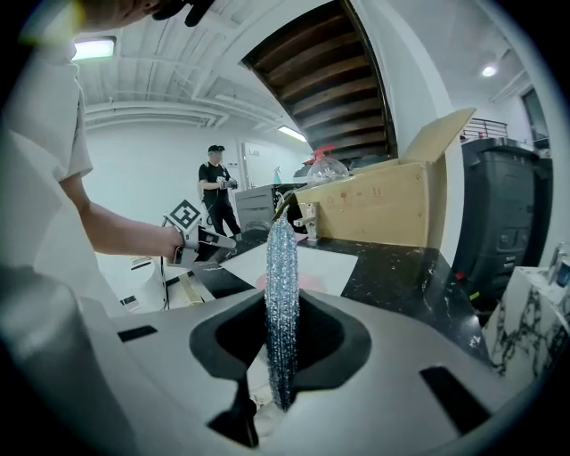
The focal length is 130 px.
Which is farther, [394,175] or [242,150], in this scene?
[242,150]

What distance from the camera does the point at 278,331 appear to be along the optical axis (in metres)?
0.08

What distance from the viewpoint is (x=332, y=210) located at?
548 millimetres

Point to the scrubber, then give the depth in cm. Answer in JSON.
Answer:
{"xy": [281, 259], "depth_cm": 9.5}

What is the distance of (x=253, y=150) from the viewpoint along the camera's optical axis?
8.978 ft

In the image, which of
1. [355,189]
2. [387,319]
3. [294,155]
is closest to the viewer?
[387,319]

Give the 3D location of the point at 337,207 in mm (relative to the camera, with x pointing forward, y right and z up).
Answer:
(526, 214, 72)

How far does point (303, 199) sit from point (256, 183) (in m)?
2.48

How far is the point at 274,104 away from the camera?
205.1 cm

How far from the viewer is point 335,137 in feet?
6.25

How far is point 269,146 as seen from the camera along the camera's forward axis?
3.05 m

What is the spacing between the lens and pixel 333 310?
68 millimetres

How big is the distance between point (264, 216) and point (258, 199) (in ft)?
0.47

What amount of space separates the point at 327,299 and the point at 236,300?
2.36 inches

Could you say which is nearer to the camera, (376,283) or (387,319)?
(387,319)

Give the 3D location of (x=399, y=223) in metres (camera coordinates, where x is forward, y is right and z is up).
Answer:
(0.392, 0.402, 0.006)

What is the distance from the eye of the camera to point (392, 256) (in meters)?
0.36

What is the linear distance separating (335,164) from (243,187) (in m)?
2.34

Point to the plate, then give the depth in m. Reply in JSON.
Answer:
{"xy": [308, 281], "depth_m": 0.335}
